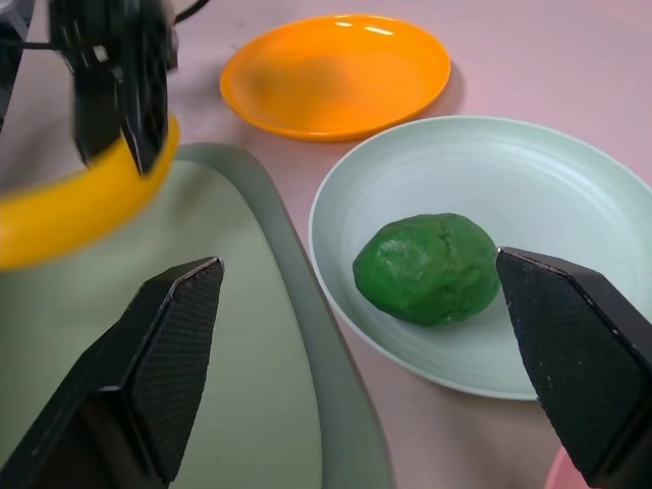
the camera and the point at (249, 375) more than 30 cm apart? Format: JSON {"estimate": false}
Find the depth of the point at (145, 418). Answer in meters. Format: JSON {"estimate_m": 0.061}
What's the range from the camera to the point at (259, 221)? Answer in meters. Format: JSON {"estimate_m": 0.261}
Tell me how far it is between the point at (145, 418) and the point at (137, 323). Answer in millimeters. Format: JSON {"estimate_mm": 15}
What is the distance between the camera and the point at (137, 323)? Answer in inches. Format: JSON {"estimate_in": 2.6}
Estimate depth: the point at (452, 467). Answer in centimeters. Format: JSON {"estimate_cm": 16.5}
